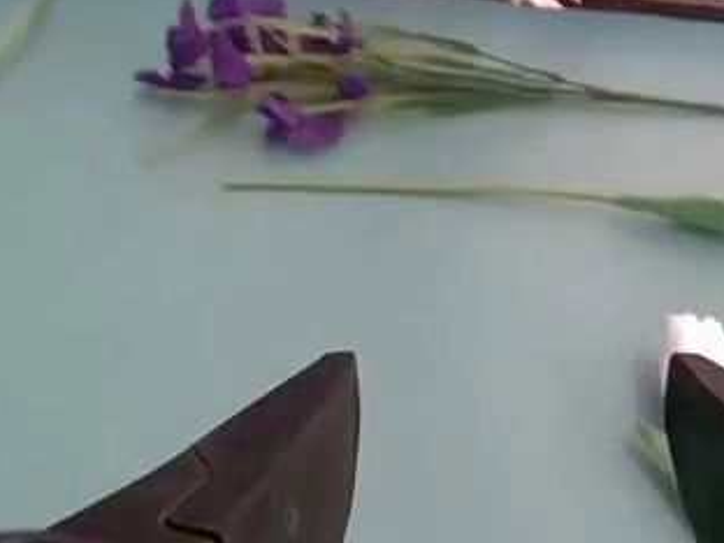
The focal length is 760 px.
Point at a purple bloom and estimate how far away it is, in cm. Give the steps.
Pixel: (300, 131)
Endpoints: (263, 115), (339, 137)
Apparent size = √((339 − 263)² + (137 − 115)²) = 79 px
Physical size ≈ 4.2 cm
Distance from the camera = focal length × physical size ÷ apparent size = 760 × 4.2 ÷ 79 = 40.4 cm
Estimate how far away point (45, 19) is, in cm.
46.6
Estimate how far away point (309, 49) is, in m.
0.43
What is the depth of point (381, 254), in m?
0.35
